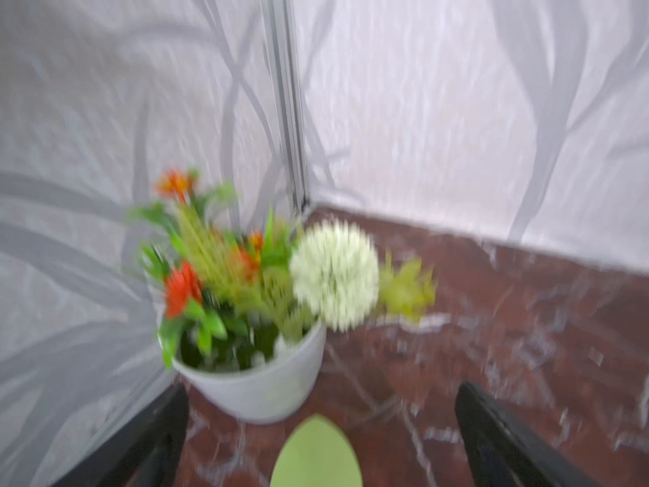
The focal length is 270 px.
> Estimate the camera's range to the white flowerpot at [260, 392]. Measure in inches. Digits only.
7.3
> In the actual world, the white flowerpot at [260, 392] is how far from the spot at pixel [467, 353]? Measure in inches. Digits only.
8.9
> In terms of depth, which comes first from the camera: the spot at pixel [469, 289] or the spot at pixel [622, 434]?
spot at pixel [622, 434]
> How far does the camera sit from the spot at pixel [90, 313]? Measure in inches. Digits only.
10.9
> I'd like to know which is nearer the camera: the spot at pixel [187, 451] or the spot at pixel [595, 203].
spot at pixel [187, 451]
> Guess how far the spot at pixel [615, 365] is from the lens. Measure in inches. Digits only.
11.0
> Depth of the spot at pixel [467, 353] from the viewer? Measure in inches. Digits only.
11.7
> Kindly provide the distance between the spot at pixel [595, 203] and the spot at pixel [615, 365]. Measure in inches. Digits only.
8.3
